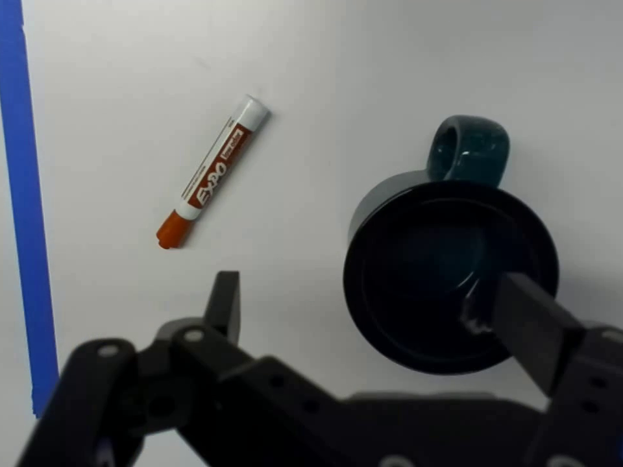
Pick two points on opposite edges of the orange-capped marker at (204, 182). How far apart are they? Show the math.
Real size ≈ 12.2 cm
Edges: (161, 247), (259, 101)
Apparent size = sqrt((259 - 161)^2 + (247 - 101)^2) = 176 px
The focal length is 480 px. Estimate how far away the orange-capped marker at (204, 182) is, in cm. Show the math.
Distance = focal length * real size / apparent size = 480 * 12.2 / 176 = 33.3 cm
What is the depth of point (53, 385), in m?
0.387
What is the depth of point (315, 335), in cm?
34.9
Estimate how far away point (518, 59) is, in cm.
29.1
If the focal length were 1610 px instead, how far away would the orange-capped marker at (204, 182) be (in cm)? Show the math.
Distance = focal length * real size / apparent size = 1610 * 12.2 / 176 = 111.6 cm
